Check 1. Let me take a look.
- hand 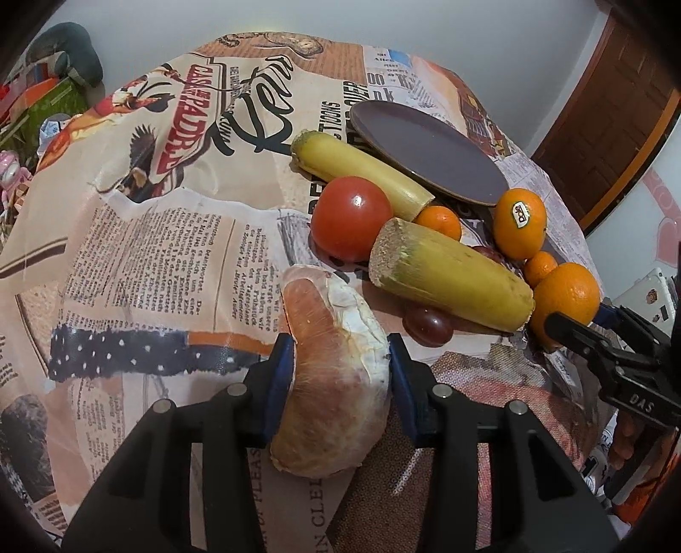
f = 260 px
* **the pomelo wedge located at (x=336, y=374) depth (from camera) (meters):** 0.09
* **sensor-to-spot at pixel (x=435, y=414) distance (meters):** 0.07
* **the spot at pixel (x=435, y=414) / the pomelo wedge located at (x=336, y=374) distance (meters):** 0.04
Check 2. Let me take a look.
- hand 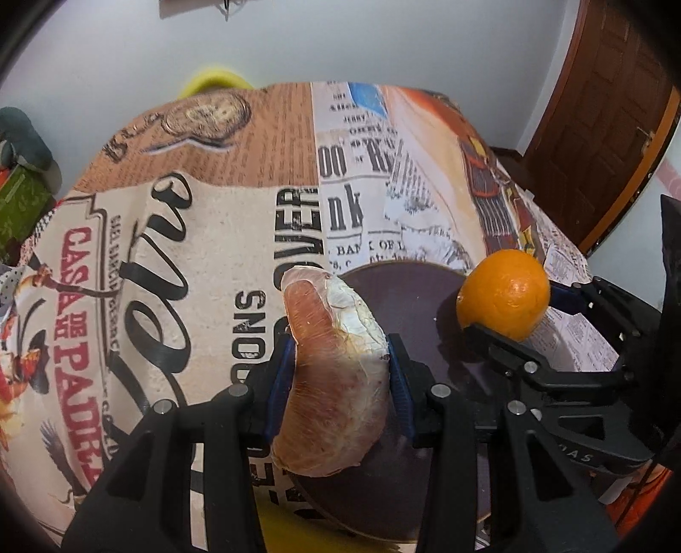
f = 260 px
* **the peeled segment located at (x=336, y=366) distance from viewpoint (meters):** 0.10
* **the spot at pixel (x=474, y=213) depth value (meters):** 0.25
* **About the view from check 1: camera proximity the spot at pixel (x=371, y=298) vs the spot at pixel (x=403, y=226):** spot at pixel (x=403, y=226)
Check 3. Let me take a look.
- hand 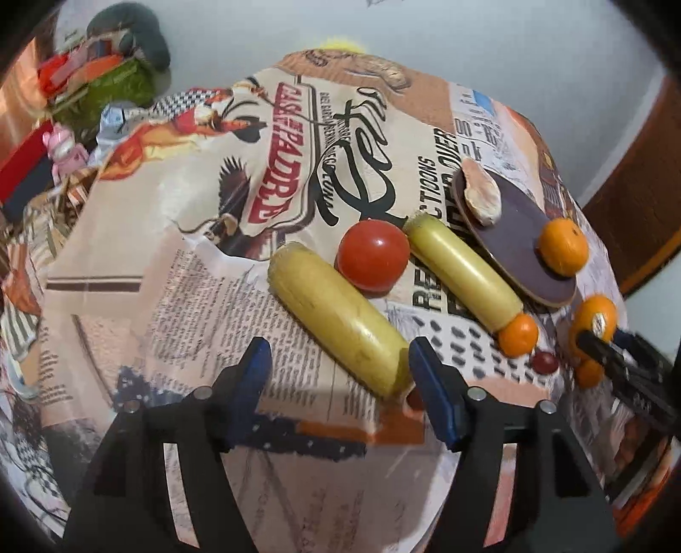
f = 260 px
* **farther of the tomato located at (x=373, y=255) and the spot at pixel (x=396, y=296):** spot at pixel (x=396, y=296)
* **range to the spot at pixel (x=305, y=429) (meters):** 0.12
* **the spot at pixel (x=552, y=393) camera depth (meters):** 0.15
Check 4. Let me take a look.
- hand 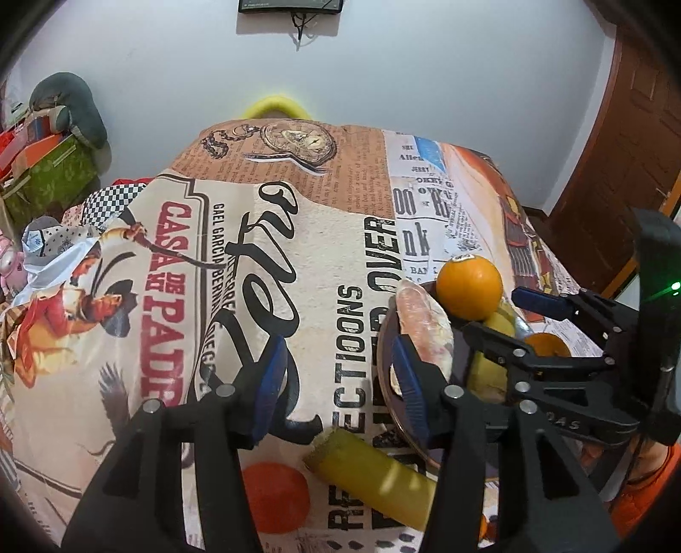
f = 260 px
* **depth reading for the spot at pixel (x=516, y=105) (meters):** 1.02
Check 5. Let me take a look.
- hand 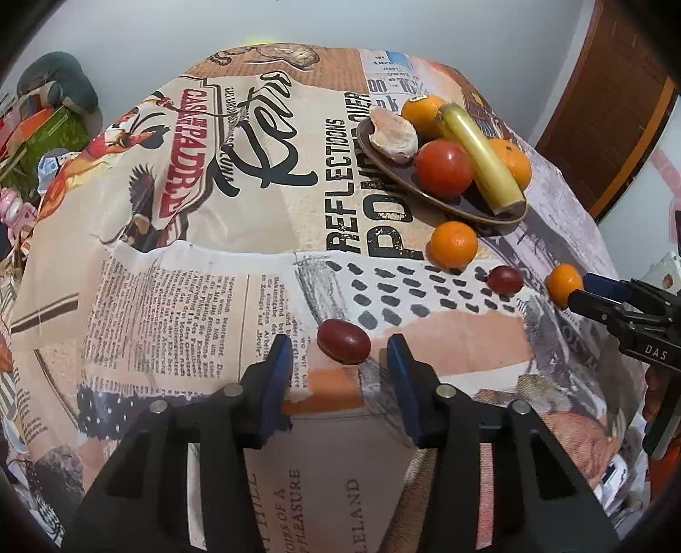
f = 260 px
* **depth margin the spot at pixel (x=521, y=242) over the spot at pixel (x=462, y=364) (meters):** 0.08
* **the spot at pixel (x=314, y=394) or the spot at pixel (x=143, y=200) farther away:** spot at pixel (x=143, y=200)
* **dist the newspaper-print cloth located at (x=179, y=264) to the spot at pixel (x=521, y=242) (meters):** 0.28
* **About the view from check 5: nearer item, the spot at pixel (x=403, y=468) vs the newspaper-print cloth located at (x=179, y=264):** spot at pixel (x=403, y=468)
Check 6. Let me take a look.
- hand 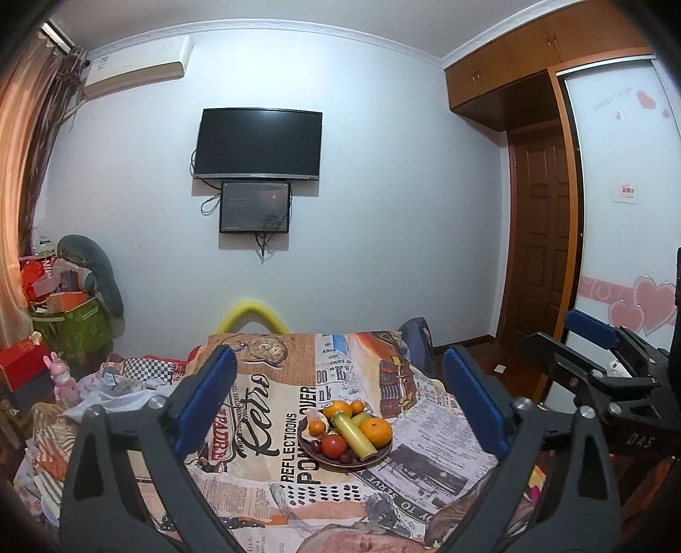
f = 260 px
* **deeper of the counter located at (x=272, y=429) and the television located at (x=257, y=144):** television
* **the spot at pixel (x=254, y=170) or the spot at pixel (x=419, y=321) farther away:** spot at pixel (x=419, y=321)
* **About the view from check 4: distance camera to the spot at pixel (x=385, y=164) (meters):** 0.41
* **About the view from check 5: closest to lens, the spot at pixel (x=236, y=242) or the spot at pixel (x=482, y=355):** spot at pixel (x=482, y=355)
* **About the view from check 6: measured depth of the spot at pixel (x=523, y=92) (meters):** 1.11
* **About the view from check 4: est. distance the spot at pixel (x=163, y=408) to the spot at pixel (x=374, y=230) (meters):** 0.29
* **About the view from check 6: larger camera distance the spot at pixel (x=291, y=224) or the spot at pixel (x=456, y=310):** spot at pixel (x=456, y=310)
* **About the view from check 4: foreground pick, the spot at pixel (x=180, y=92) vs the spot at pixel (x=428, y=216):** spot at pixel (x=428, y=216)
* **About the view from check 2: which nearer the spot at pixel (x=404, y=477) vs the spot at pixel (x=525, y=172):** spot at pixel (x=404, y=477)
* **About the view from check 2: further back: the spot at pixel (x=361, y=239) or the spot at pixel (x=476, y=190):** spot at pixel (x=476, y=190)
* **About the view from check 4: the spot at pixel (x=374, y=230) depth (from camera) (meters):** 0.31
